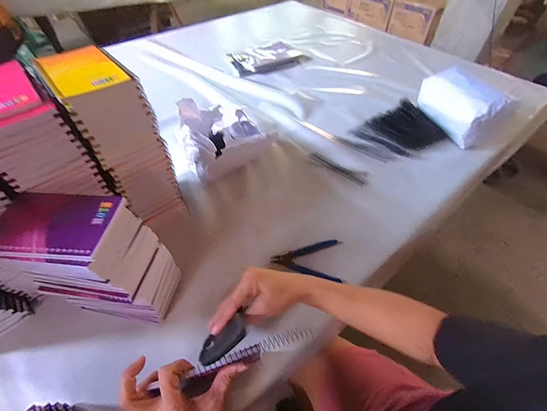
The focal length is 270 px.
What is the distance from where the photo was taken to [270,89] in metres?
0.832

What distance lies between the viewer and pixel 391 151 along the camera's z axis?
65.6 cm

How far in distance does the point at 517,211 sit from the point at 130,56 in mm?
1970

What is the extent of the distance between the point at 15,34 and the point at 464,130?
80.98 inches

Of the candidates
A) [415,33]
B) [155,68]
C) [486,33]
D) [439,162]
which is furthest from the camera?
[415,33]

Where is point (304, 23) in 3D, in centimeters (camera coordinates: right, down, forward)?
(14.7, -86.4, 128.5)

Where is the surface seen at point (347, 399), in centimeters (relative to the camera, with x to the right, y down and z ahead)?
(13.1, 34.1, 47.6)

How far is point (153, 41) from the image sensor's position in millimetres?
1059

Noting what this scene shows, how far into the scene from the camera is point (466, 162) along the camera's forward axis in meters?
0.625

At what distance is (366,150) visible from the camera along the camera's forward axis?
66.3cm

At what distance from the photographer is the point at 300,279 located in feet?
1.188

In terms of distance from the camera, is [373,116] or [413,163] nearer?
[413,163]

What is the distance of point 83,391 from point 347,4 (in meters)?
2.555

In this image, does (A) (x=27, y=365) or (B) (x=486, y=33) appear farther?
(B) (x=486, y=33)

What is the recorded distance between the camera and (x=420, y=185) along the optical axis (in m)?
0.603

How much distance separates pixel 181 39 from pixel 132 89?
3.040ft

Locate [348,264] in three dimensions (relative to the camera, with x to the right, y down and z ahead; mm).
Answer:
(134, 105, 484)

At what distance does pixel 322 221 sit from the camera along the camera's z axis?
0.531m

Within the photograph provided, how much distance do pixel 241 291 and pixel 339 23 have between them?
130.9 centimetres

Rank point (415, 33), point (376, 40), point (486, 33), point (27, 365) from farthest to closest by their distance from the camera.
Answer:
point (415, 33), point (486, 33), point (376, 40), point (27, 365)

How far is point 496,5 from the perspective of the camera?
1.188 meters

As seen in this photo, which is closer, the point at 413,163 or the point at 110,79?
the point at 110,79

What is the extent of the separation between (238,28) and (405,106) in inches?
39.39
